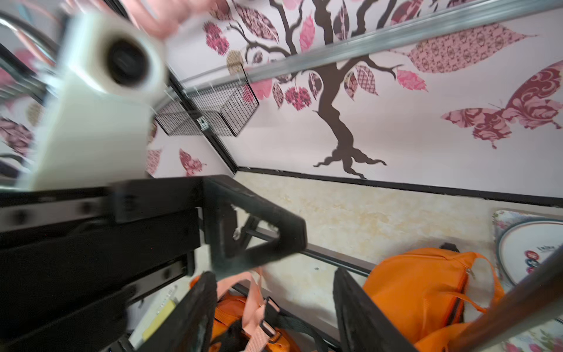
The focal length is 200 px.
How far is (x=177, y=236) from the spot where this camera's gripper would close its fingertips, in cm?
7.3

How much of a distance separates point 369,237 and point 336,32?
50.0 centimetres

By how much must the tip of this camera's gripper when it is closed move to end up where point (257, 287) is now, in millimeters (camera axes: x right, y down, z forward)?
(-44, 241, 423)

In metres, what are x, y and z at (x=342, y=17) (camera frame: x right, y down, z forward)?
(0.144, -0.299, 0.416)

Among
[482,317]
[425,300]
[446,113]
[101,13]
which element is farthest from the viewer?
[446,113]

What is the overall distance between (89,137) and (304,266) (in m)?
0.59

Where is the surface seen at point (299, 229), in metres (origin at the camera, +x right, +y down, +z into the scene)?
(0.014, 0.032, 0.112)

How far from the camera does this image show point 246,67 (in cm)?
60.2

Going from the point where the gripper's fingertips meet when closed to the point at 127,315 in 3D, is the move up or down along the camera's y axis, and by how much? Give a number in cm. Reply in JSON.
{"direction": "down", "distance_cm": 1.9}

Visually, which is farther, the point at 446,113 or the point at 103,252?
the point at 446,113

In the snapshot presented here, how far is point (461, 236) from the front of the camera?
0.48m

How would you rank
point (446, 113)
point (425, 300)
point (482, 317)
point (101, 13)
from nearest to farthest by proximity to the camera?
1. point (101, 13)
2. point (482, 317)
3. point (425, 300)
4. point (446, 113)

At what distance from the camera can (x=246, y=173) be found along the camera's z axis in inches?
38.64

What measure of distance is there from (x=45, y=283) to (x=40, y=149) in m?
0.05

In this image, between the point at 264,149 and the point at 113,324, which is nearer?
the point at 113,324

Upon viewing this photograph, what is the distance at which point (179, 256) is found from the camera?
5.10 inches

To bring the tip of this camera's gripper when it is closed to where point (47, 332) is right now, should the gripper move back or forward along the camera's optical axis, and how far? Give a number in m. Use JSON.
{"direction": "back", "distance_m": 0.018}

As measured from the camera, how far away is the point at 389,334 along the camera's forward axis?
60mm

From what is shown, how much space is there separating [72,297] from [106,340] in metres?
0.03

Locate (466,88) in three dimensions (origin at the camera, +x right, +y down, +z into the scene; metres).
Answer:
(0.410, -0.161, 0.419)

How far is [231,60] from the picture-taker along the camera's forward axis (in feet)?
2.00

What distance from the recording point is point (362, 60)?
0.47 meters

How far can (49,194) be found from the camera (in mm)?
88

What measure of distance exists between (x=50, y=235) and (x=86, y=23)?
88 millimetres

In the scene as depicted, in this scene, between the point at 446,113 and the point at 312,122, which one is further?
the point at 312,122

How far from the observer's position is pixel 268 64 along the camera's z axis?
548 millimetres

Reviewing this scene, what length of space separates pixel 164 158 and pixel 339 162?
672 millimetres
